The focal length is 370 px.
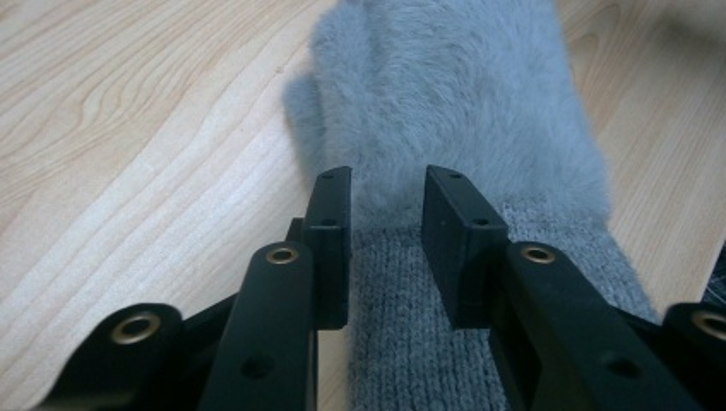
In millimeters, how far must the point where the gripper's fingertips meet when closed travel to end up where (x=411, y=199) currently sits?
31

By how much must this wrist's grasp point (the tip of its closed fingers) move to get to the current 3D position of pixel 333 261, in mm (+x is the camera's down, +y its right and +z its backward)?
(10, -16, 30)

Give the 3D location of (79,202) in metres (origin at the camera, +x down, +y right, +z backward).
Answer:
(-0.001, -0.121, -0.157)

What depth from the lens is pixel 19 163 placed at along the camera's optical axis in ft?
0.523

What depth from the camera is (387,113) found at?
151 mm

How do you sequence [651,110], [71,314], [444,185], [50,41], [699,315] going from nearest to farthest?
[699,315], [444,185], [71,314], [50,41], [651,110]

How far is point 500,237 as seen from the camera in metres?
0.080

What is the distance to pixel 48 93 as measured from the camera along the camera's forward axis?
0.174 metres

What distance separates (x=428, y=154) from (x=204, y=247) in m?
0.101

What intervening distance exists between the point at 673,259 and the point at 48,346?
279 mm

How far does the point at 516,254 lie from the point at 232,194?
130mm

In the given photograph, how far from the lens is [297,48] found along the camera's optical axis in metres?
0.204

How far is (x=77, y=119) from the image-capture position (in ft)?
0.560

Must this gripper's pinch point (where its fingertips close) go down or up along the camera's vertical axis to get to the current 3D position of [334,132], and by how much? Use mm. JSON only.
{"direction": "up", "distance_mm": 34}

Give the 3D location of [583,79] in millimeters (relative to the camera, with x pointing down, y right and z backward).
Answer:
(-77, 134, -224)

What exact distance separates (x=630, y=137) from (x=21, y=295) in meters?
0.303

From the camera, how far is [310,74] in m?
0.197

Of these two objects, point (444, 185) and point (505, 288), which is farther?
point (444, 185)

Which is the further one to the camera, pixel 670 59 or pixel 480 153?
pixel 670 59

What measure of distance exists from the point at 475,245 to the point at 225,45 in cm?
18.0

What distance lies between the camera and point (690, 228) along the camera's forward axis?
7.67 inches

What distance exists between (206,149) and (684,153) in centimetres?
26.3

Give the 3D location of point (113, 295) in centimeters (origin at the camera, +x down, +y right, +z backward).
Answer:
(3.5, -9.8, -14.5)

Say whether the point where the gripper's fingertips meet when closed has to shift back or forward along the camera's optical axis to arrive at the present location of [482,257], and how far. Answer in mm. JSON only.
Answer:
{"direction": "back", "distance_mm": 31}

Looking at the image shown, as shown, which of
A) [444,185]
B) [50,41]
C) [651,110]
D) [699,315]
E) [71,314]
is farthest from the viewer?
[651,110]

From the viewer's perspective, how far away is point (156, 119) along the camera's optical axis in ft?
0.578
